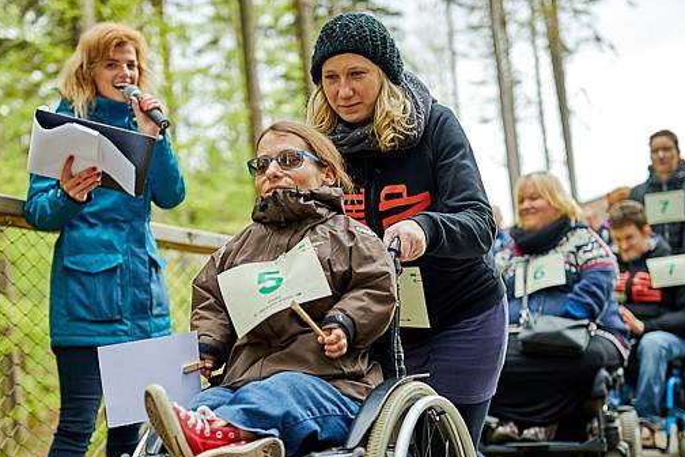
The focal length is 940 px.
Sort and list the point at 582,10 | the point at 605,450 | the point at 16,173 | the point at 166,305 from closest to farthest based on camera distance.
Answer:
the point at 166,305 < the point at 605,450 < the point at 16,173 < the point at 582,10

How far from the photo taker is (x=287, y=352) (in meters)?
1.80

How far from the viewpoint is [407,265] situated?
2.22m

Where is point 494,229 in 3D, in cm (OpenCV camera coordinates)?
(34, 0, 214)

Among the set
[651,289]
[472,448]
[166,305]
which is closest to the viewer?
[472,448]

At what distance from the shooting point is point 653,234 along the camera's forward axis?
16.7ft

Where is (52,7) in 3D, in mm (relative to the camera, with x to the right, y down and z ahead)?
(-2507, -1908, 8068)

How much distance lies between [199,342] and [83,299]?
701 millimetres

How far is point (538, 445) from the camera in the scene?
3421 mm

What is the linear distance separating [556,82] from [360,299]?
11998 millimetres

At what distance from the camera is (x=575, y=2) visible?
12911mm

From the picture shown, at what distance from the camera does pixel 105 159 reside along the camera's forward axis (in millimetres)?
2377

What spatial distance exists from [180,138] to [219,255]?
12761 mm

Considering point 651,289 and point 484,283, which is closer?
point 484,283

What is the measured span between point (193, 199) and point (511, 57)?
5920mm

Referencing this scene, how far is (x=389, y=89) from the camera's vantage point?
217 cm

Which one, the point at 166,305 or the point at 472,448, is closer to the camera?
the point at 472,448

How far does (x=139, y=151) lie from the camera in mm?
2439

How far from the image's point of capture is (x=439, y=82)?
2243cm

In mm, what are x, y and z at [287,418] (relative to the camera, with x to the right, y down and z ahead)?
(-94, 325, 1592)

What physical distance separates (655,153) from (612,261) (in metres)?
1.88

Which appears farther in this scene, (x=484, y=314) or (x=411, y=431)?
(x=484, y=314)

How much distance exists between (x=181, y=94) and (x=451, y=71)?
376 inches
